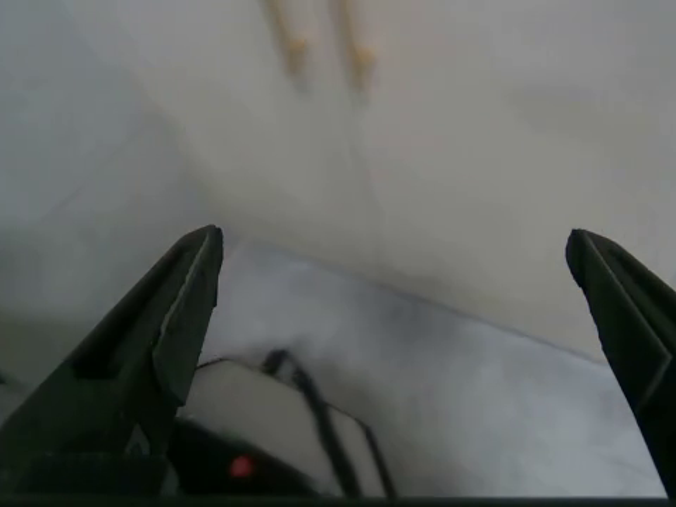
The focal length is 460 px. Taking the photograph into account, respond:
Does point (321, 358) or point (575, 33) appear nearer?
point (575, 33)

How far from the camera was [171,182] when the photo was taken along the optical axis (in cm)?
91.9

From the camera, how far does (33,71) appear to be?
25.73 inches

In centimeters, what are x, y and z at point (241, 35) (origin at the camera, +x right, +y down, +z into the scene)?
(-10.6, -24.4, 52.3)

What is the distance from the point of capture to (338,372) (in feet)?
2.90

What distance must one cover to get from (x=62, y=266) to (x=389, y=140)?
59.9 centimetres

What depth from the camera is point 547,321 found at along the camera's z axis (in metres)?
0.73

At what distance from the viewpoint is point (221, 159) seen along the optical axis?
839 mm

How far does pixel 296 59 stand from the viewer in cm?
51.5

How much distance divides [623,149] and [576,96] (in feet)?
0.23

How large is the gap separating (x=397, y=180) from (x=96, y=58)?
1.619 ft

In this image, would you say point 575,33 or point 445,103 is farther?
point 445,103

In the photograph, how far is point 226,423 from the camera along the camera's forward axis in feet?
2.06

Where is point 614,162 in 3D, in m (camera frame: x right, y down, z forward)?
(0.260, -0.085, 0.418)

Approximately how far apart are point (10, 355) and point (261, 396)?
450 mm

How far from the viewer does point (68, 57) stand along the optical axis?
0.68 metres

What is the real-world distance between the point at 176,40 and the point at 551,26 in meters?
0.45

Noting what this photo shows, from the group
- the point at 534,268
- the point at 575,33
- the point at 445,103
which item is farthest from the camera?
the point at 534,268

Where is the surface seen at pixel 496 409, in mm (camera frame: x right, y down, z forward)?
(272, 266, 779)

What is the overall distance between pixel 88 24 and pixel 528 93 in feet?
2.01

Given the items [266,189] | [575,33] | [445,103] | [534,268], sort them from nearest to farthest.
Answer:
[575,33], [445,103], [534,268], [266,189]

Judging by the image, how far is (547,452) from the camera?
0.72 meters

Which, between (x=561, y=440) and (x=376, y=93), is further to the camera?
(x=561, y=440)
